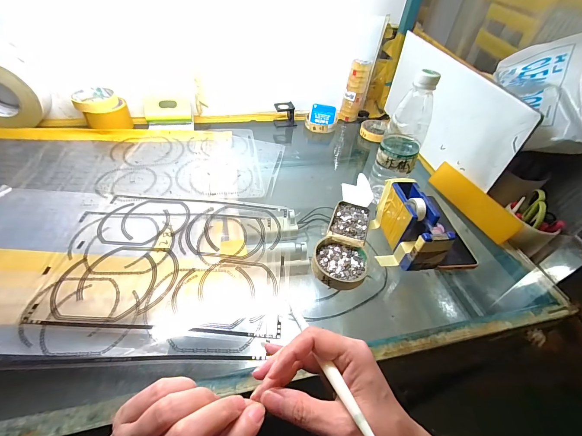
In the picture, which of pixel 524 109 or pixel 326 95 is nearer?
pixel 524 109

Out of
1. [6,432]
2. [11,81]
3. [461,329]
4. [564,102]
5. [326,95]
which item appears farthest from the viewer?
[326,95]

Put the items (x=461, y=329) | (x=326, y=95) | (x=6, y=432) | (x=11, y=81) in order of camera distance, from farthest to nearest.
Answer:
(x=326, y=95)
(x=11, y=81)
(x=461, y=329)
(x=6, y=432)

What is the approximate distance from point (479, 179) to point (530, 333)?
10.68 inches

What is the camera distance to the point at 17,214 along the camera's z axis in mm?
432

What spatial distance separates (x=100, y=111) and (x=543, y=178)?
90.5 centimetres

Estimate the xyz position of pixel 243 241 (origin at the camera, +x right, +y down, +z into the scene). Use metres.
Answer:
(-0.072, 0.035, 0.430)

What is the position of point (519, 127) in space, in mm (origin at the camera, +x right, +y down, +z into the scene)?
(359, -143, 442)

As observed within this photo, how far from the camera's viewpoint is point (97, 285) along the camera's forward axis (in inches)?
14.14

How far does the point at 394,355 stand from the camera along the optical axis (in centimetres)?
34.2

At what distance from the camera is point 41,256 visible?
379 millimetres

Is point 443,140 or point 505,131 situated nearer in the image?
point 505,131

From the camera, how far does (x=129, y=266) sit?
15.02 inches

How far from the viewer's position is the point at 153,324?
1.068ft

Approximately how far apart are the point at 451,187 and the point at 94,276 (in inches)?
24.56

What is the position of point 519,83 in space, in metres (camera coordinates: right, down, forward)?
(0.395, -0.232, 0.488)

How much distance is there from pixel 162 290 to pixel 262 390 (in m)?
0.21

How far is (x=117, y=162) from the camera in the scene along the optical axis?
0.55 m

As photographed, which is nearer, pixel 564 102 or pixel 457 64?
pixel 564 102

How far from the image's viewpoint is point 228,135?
64.4 centimetres

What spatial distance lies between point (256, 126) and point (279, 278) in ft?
1.62

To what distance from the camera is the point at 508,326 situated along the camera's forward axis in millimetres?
385

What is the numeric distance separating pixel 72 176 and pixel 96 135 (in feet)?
0.48
